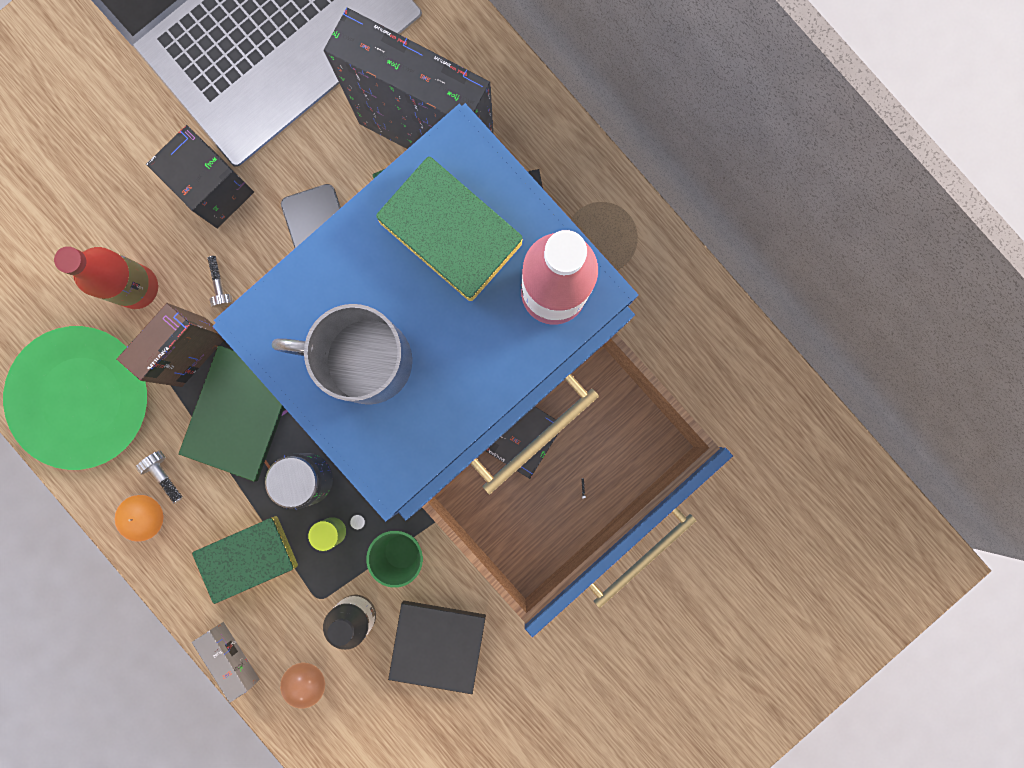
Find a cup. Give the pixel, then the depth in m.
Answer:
[394, 559], 1.481 m

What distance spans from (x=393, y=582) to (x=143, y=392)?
41.3cm

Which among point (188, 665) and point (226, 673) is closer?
point (226, 673)

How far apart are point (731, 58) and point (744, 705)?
0.83 meters

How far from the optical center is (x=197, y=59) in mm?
1503

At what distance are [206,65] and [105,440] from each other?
1.679 ft

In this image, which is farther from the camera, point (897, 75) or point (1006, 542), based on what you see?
point (897, 75)

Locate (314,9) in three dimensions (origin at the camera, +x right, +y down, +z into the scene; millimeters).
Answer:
(-262, -497, 1505)

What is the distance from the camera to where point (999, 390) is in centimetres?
112.4

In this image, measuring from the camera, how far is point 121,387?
1490 millimetres

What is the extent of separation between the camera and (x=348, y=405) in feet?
3.40

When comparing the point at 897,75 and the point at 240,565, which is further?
the point at 897,75

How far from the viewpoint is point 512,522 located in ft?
4.35

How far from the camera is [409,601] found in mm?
1480

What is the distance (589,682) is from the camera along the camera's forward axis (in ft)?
4.85

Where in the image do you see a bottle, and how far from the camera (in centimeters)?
[558, 277], 84.2 centimeters

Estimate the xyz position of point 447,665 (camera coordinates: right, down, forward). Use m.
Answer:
(-0.082, 0.360, 1.450)

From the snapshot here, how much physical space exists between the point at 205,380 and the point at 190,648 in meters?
0.35

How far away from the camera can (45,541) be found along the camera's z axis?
2155 millimetres
